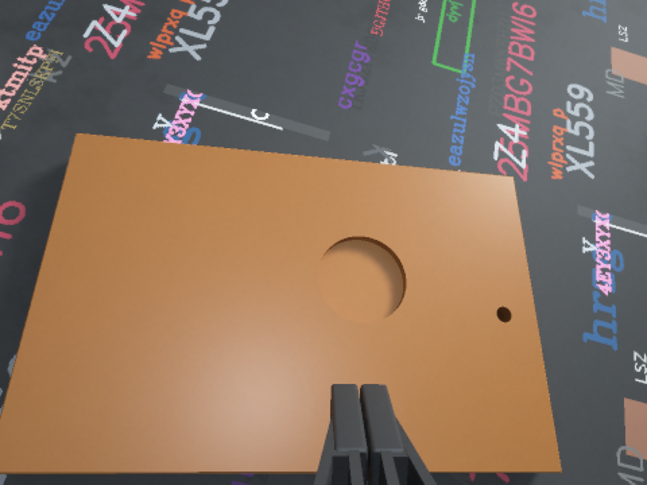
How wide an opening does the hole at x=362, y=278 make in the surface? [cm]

3.1

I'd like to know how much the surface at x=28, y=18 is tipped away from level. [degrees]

0

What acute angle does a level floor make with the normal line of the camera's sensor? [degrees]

66

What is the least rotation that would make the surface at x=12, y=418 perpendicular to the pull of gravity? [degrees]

0

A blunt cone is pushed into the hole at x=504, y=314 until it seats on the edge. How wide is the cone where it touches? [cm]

0.6

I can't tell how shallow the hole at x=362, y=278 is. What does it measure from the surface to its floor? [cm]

0.4

